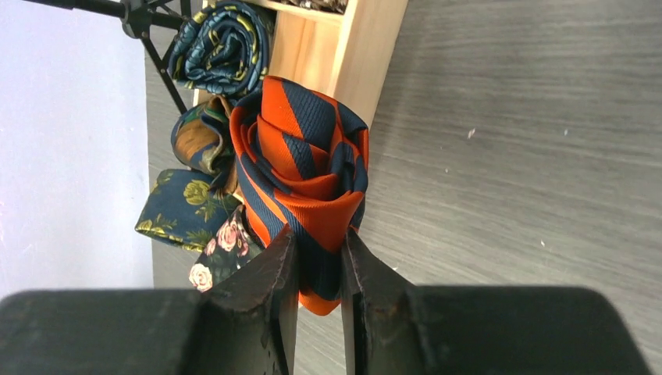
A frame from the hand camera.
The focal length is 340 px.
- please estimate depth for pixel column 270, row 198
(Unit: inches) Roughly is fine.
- ~5in.
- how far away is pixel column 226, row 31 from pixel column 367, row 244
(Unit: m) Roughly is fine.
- ~0.19m.
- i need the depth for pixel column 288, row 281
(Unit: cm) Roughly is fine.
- ~10cm.
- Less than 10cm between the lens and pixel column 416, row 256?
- No.
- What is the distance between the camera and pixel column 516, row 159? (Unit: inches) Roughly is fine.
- ~8in.
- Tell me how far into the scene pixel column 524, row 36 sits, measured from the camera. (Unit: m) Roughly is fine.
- ~0.18m.
